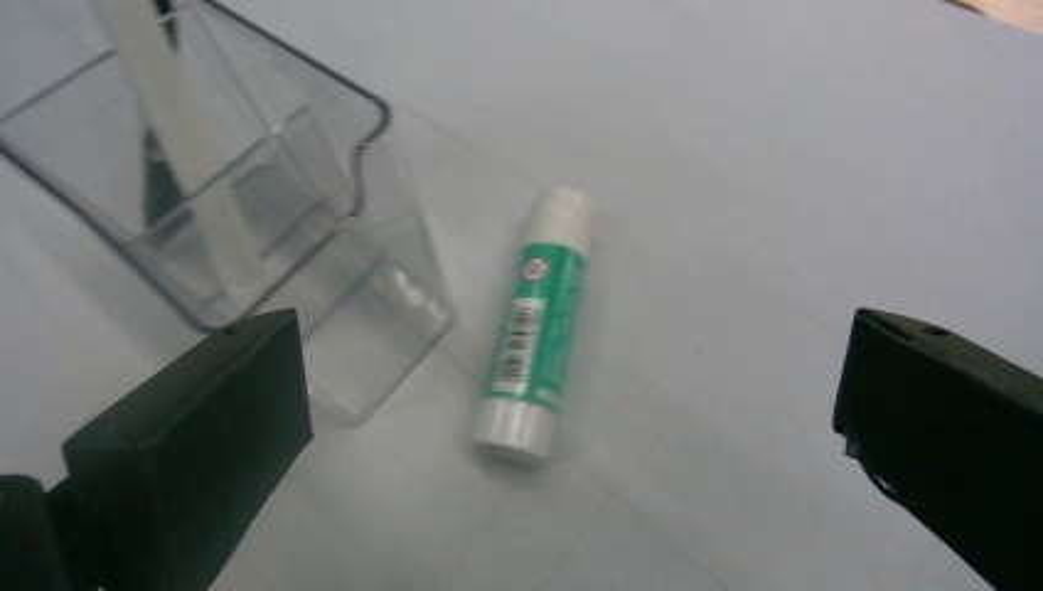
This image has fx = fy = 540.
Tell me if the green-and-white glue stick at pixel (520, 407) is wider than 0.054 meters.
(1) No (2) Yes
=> 1
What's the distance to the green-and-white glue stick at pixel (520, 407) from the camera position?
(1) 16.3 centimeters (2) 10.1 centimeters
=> 1
